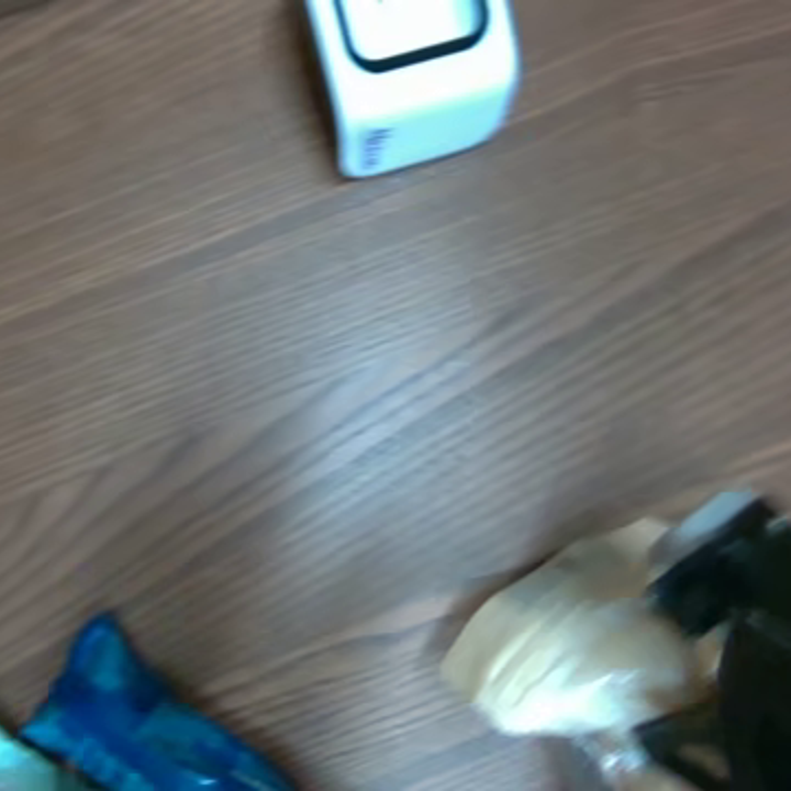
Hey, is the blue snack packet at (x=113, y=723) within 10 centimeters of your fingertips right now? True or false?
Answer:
false
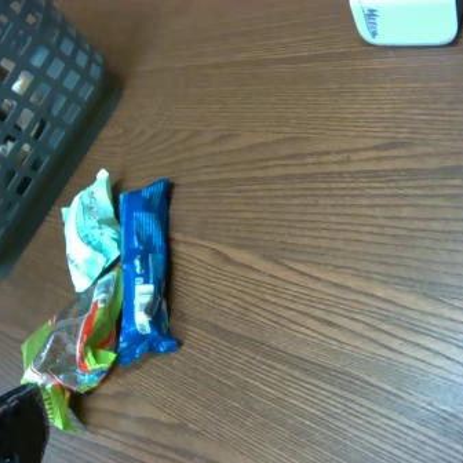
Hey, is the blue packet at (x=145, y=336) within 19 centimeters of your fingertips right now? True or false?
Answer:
false
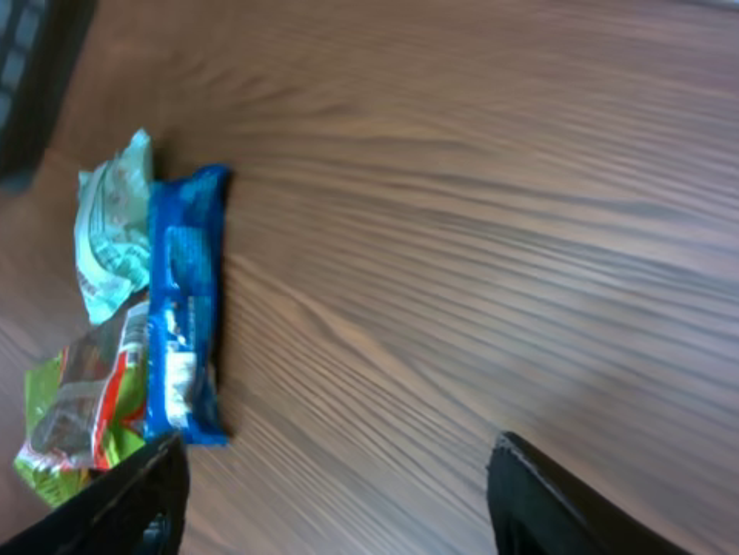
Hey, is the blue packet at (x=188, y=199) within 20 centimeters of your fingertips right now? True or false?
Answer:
false
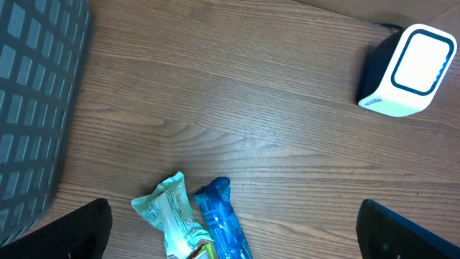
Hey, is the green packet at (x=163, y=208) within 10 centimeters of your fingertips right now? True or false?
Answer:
false
